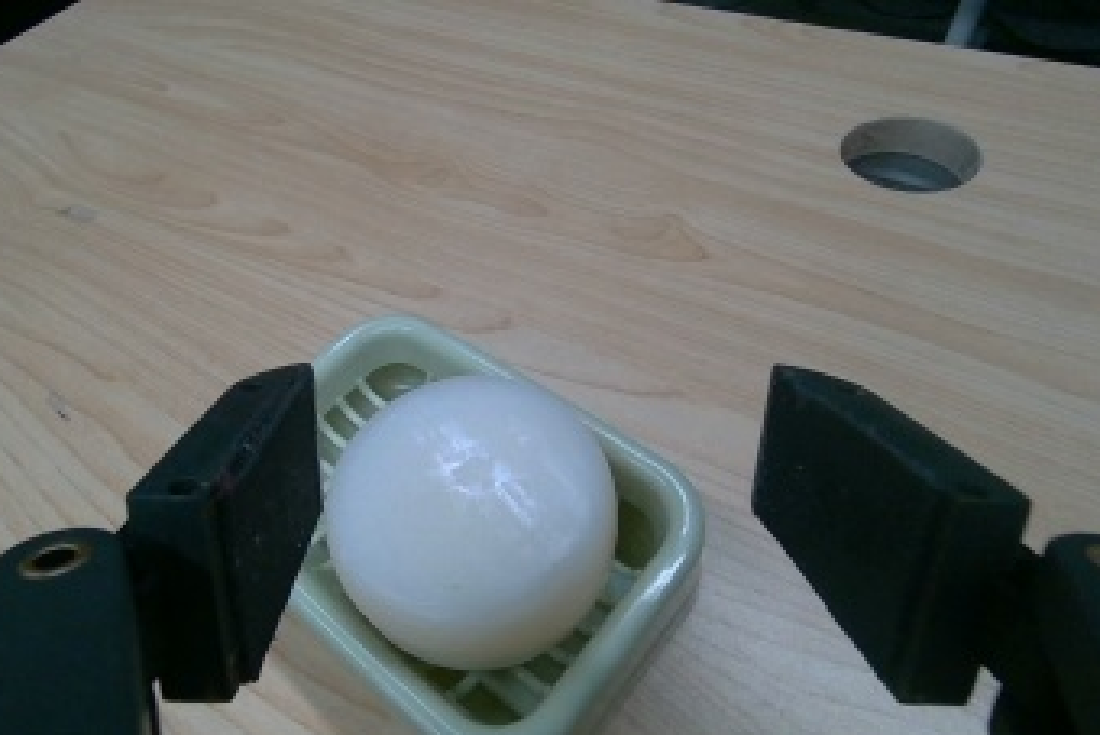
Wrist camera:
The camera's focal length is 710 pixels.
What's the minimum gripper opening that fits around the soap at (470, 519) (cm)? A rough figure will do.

6 cm.

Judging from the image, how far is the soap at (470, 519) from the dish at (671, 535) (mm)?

49 mm.

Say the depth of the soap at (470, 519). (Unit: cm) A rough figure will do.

15 cm.

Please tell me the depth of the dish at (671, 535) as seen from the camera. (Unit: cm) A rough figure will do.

16 cm.

